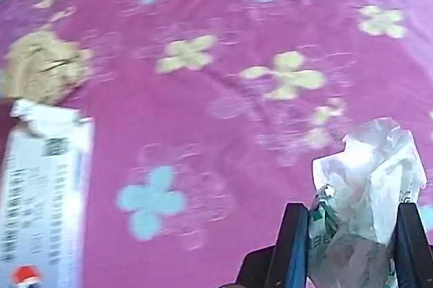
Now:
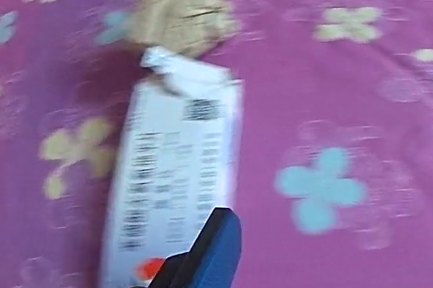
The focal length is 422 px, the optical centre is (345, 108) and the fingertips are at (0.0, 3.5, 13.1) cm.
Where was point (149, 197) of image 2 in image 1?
[18, 220]
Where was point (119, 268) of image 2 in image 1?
[1, 277]
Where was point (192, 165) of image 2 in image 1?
[47, 191]
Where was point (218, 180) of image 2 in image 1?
[66, 202]
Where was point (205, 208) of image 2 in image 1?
[57, 225]
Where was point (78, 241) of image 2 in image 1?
out of view
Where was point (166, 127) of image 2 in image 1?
[30, 164]
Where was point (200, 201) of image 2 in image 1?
[53, 219]
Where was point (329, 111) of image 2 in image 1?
[162, 135]
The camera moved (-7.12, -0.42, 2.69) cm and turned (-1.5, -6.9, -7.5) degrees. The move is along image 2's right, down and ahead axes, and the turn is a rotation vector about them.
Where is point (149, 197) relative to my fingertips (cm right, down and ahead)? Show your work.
Match in image 1: (18, 220)
Lens distortion: too large to triangulate
Depth ≈ 15.1 cm
Right of the camera ≈ -7.8 cm
Down from the camera ≈ 3.5 cm
From the fingertips = (right, down, depth) - fingertips = (-7.8, 3.5, 15.1) - (0.0, 3.5, 13.1) = (-7.8, 0.0, 2.0) cm
Between the fingers? no
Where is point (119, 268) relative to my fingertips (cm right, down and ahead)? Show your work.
Match in image 1: (1, 277)
Lens distortion: too large to triangulate
Depth ≈ 13.3 cm
Right of the camera ≈ -8.5 cm
Down from the camera ≈ 6.0 cm
From the fingertips = (right, down, depth) - fingertips = (-8.5, 6.0, 13.3) - (0.0, 3.5, 13.1) = (-8.5, 2.5, 0.2) cm
Between the fingers? no
